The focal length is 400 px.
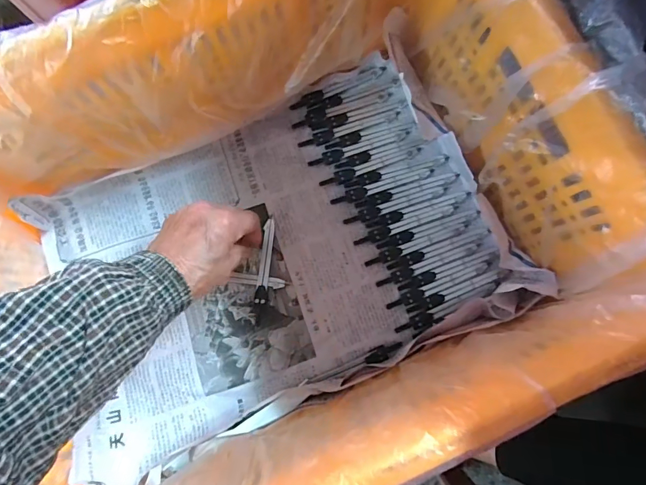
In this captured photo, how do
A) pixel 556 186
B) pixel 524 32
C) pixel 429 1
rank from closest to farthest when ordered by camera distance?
pixel 524 32 → pixel 556 186 → pixel 429 1

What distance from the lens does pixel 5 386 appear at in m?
0.22

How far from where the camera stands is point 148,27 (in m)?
0.27

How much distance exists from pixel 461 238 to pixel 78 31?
14.69 inches

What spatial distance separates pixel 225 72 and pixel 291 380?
297mm

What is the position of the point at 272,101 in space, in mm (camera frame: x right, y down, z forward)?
(-49, -137, 389)

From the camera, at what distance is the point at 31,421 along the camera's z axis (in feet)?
0.76

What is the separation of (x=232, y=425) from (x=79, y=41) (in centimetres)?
33.0

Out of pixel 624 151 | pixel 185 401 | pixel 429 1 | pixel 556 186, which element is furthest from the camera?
pixel 185 401

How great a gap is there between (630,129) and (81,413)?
15.20 inches

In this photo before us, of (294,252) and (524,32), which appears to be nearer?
(524,32)

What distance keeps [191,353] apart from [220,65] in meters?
0.28

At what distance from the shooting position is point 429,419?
0.23 meters

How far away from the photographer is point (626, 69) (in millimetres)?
231

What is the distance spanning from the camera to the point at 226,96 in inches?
14.38

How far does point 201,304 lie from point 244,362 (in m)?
0.08

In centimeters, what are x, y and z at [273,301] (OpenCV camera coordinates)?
(-5.3, 6.3, 42.6)

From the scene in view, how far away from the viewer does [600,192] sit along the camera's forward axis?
0.874 ft

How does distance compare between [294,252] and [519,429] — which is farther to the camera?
[294,252]

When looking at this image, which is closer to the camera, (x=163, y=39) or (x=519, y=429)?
(x=519, y=429)

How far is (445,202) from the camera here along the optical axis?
43.6cm

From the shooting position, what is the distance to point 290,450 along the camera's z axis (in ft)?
0.85

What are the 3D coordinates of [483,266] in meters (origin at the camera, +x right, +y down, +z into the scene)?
(0.167, 0.025, 0.420)
